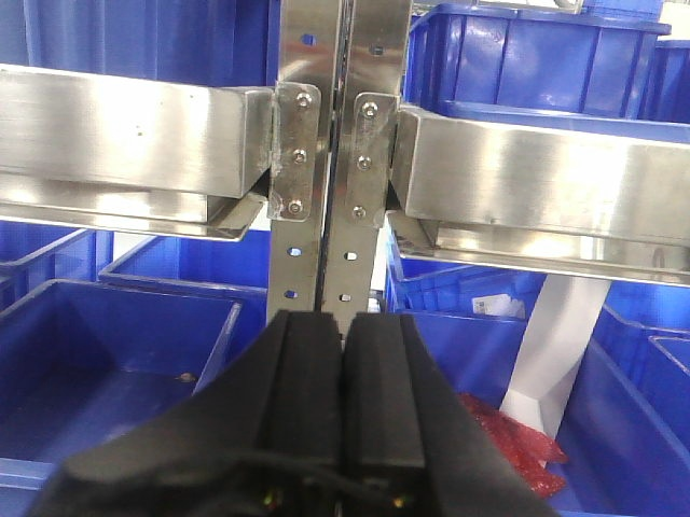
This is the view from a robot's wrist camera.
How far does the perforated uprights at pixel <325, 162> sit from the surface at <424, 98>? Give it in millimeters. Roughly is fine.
584

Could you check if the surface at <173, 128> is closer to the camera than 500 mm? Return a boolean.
true

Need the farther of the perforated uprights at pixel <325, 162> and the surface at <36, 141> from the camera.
perforated uprights at pixel <325, 162>

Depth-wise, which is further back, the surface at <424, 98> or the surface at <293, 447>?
surface at <424, 98>

